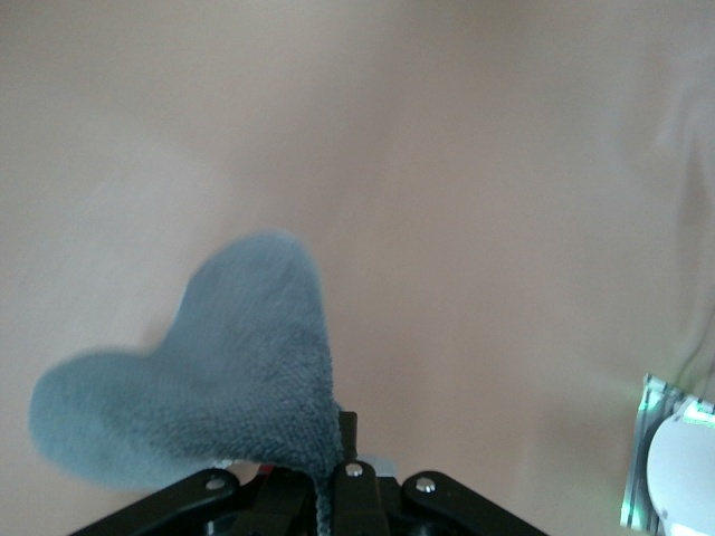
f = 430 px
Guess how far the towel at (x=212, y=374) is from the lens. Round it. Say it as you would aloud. Sixteen centimetres
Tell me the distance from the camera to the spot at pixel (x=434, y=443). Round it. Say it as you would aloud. Forty-five centimetres
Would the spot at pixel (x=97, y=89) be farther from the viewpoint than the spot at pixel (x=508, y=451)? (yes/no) No
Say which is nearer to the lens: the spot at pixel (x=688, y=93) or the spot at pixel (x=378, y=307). The spot at pixel (x=378, y=307)
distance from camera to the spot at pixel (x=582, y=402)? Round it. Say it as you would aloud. Fifty-four centimetres
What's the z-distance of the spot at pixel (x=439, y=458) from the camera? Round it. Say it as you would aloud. Forty-five centimetres
